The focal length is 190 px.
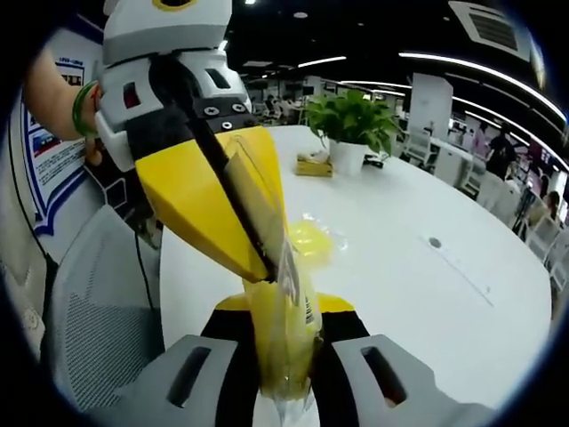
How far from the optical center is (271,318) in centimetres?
6.2

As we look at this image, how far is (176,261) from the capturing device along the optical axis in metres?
0.324

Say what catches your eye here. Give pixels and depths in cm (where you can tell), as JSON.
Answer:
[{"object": "grey mesh chair", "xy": [98, 302]}, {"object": "potted plant", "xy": [351, 120], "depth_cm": 53.9}, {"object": "clear plastic bag", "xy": [286, 342]}, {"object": "white table", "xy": [400, 286], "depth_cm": 27.8}]

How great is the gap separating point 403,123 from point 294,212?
5.533 m

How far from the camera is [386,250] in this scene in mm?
359

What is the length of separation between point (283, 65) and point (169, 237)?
620.1 centimetres

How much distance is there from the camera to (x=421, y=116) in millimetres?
3671

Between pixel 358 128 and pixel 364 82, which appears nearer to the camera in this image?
pixel 358 128

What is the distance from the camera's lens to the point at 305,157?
2.144 ft

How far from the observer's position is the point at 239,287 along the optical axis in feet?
0.950

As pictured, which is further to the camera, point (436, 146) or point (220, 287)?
point (436, 146)

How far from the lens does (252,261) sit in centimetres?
5.3

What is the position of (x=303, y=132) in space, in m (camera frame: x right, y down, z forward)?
(0.150, -0.656, 1.473)

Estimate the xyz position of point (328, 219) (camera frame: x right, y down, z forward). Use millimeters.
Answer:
(105, 21, 453)

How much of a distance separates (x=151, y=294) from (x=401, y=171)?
3.368ft

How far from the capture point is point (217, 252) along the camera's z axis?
2.04 inches

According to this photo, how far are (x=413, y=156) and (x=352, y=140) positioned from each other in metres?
2.845

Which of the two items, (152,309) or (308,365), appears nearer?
(308,365)
